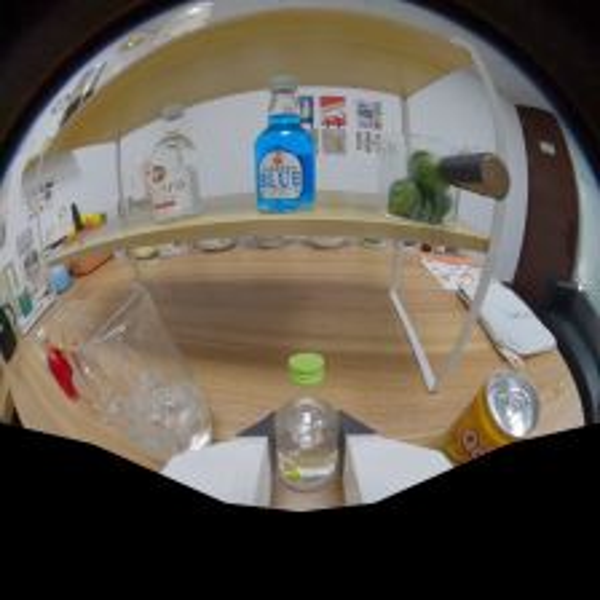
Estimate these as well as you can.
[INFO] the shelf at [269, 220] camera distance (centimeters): 12.4
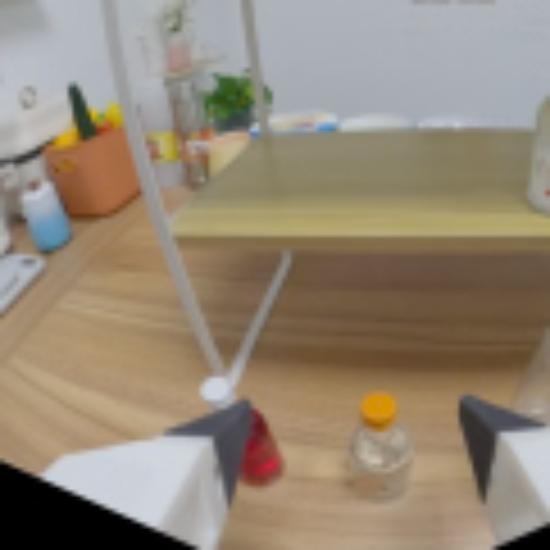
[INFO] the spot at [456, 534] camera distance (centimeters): 19.3
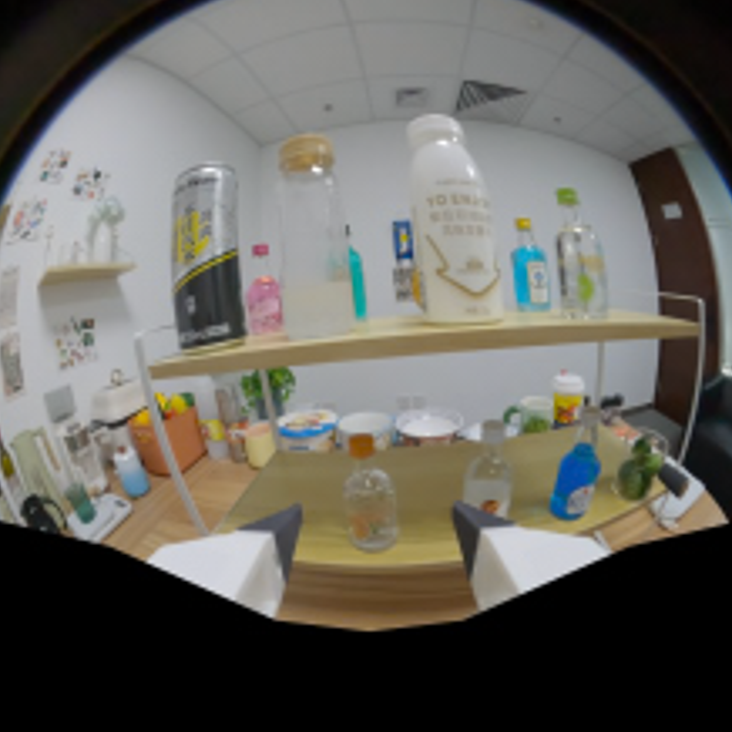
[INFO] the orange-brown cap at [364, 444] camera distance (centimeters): 19.4
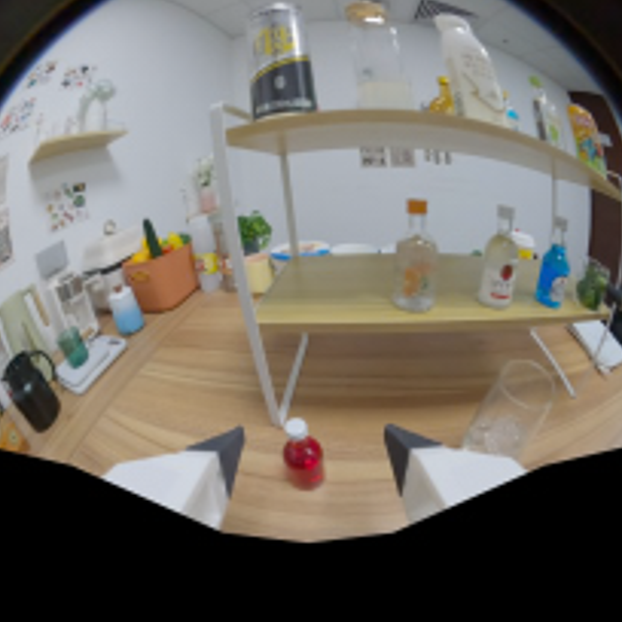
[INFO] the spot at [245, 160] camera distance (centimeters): 179.0
